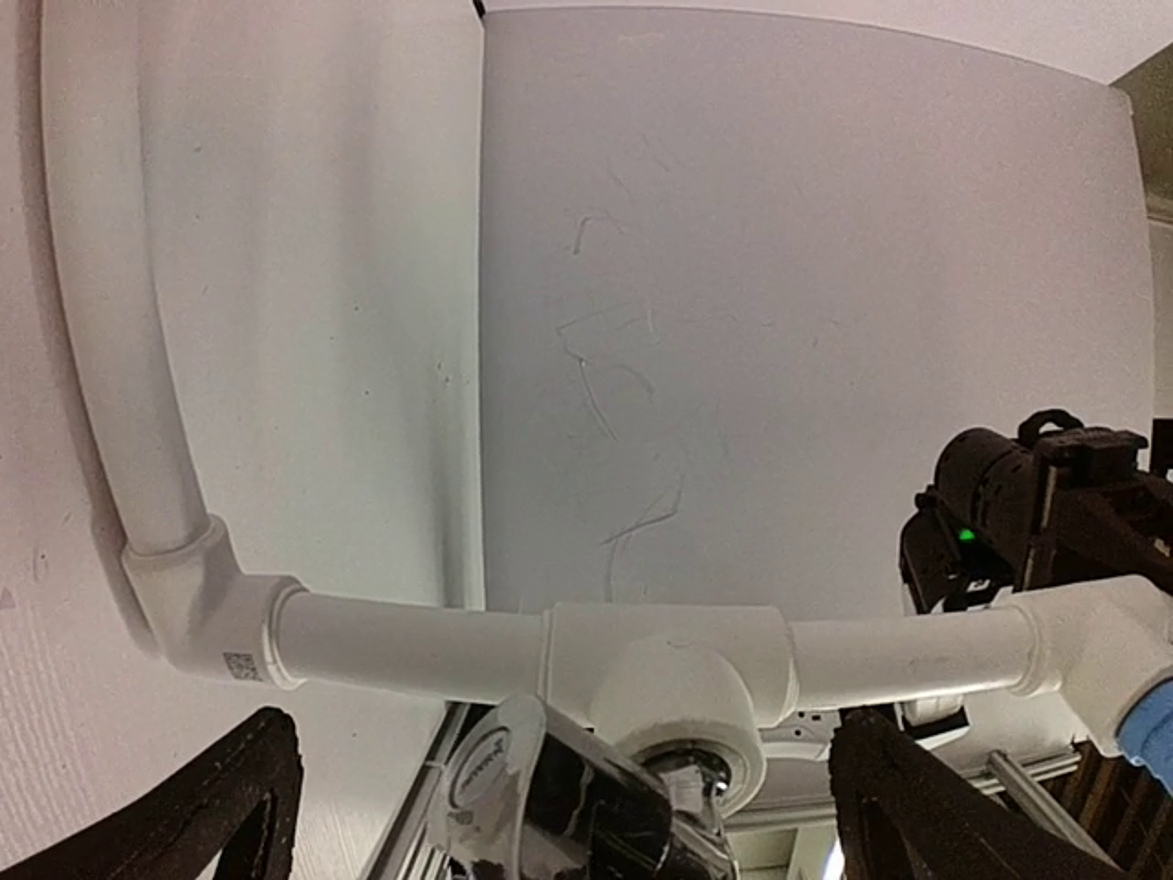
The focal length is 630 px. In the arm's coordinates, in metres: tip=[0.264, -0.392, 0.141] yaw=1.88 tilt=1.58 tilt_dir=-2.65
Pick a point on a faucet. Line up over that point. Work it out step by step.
Faucet: at (572, 811)
Where the gripper would land: (4, 672)
Error right in the image ≈ 0.011 m
Error up in the image ≈ -0.007 m
Image right, in the arm's axes = (cos(yaw), sin(yaw)) = (cos(1.88), sin(1.88)) = (-0.304, 0.953)
Image up, in the arm's axes = (-sin(yaw), cos(yaw)) = (-0.953, -0.304)
Move = error right × image right + error up × image up = 0.011 × (-0.304, 0.953) + (-0.007) × (-0.953, -0.304) = (0.003, 0.013) m
Target = tip + move = (0.264, -0.392) + (0.003, 0.013) = (0.267, -0.379) m
Distance to move = √(0.003² + 0.013²) = 0.013 m
Already lined up (within 0.02 m)? 0.013 < 0.02, so yes
